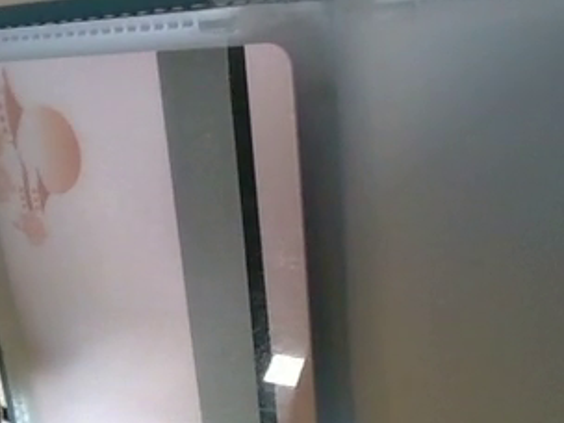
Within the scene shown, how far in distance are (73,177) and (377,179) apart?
0.158 ft

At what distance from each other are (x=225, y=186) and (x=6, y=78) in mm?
43

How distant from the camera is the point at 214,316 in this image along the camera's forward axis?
9.9 centimetres

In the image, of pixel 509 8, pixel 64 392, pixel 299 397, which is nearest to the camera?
pixel 509 8

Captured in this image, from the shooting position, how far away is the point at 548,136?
0.241 feet

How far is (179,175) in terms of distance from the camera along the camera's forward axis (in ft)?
0.314

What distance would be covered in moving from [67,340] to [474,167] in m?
0.074

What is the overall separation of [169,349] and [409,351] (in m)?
0.037

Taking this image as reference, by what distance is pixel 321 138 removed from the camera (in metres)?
0.085

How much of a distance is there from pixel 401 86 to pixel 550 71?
0.015 metres

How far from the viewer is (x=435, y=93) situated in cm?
7.9

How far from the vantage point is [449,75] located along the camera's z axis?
0.078 meters

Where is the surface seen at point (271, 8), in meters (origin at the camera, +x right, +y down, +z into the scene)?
(-0.001, -0.023, 0.084)

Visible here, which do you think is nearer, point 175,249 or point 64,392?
point 175,249

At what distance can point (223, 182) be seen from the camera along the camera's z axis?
9.2cm

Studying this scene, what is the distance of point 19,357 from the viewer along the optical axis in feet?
0.426

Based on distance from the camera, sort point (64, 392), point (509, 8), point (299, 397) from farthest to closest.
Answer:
point (64, 392) → point (299, 397) → point (509, 8)

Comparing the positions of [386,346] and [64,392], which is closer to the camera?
[386,346]

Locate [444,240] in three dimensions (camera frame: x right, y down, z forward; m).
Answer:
(0.018, 0.003, 0.082)

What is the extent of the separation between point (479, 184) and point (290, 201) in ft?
0.073

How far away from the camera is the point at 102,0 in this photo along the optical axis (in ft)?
0.389

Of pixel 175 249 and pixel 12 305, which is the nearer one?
pixel 175 249

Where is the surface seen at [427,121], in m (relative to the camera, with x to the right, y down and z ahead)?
(0.015, -0.010, 0.080)
